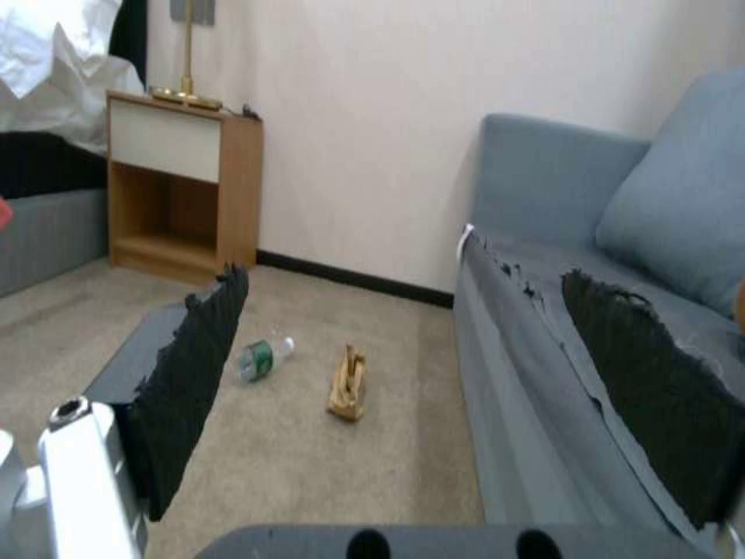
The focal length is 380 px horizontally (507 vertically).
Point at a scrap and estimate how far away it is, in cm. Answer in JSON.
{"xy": [346, 383], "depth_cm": 89.2}
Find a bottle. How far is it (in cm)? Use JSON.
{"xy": [264, 359], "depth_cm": 89.4}
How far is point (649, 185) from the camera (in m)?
0.998
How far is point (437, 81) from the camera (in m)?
1.398
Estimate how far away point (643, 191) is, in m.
1.008
